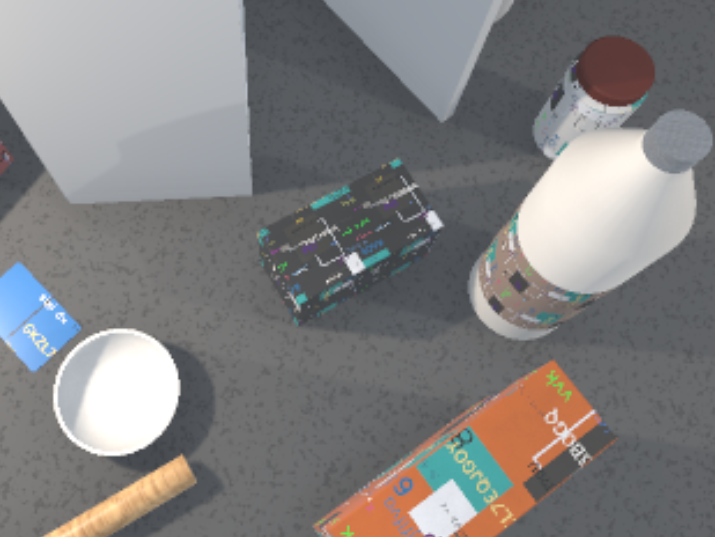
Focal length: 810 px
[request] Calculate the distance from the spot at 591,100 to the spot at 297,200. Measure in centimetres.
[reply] 26.5
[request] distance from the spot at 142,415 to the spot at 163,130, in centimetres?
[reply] 23.8
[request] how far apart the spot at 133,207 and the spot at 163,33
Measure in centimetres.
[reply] 27.7
